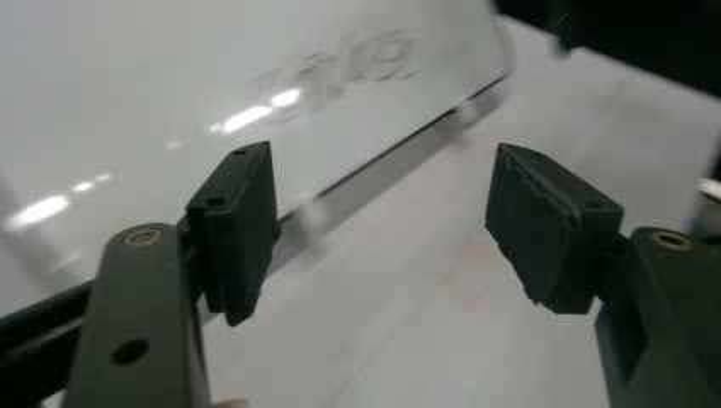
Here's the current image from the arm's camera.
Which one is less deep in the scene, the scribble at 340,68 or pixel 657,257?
Pixel 657,257
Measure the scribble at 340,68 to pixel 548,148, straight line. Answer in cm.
20.1 centimetres
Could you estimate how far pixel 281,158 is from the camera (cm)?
20.9 centimetres
